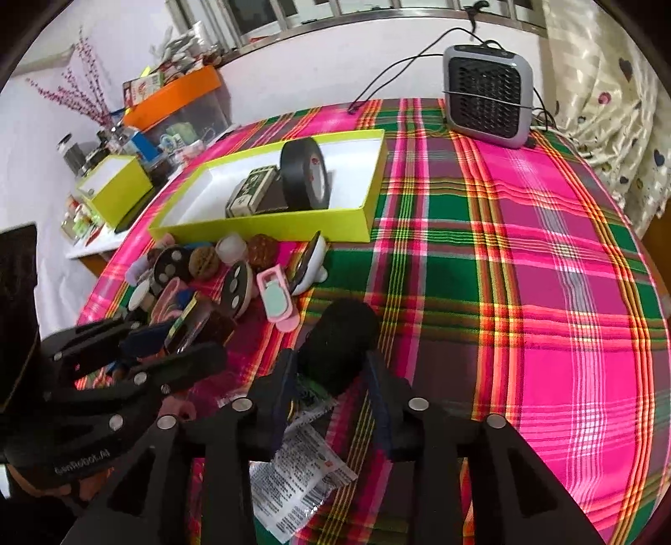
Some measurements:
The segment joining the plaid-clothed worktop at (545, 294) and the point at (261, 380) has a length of 0.182 metres.
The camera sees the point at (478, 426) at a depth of 0.065 metres.
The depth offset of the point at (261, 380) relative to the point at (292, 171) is -0.074 metres.
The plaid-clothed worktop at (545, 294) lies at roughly 0.134 metres from the camera.
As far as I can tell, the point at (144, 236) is 0.335 metres from the camera.
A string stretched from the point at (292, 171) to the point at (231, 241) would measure 0.088 metres.
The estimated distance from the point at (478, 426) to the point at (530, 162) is 0.314 metres.
